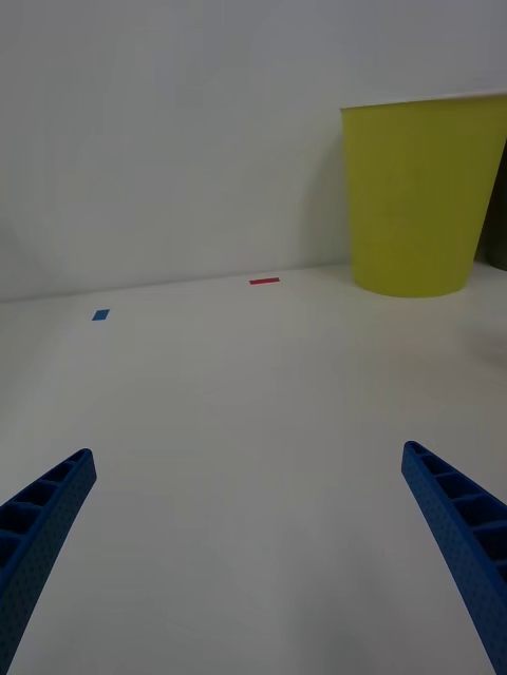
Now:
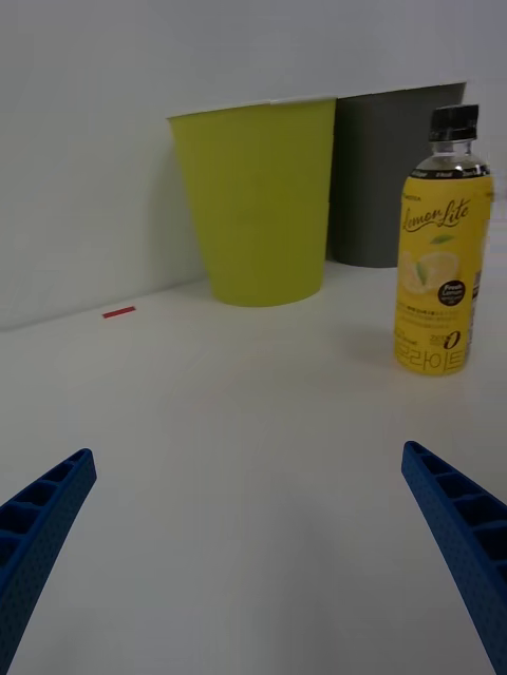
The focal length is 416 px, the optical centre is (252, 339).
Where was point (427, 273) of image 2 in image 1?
out of view
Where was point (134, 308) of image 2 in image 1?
[278, 280]
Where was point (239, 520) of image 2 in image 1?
[333, 463]
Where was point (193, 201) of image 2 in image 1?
[350, 188]
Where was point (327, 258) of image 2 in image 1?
[478, 259]
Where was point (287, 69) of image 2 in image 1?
[474, 58]
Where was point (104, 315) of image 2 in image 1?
[250, 282]
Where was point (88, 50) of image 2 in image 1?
[281, 46]
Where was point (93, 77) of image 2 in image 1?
[281, 70]
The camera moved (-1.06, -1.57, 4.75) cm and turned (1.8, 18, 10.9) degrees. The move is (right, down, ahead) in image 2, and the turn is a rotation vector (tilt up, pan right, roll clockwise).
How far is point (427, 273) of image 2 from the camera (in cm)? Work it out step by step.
Match in image 1: out of view, so can't triangulate
Depth by eye ≈ 32.0 cm
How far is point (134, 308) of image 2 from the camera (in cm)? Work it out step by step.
Match in image 1: (278, 280)
Lens distortion: small
With the camera's turn undone = (278, 280) rotated by (-1.8, -18, -10.9) degrees = (135, 300)
Disparity in y = 300 - 308 = -8 px, too small to triangulate
Depth by eye ≈ 57.0 cm
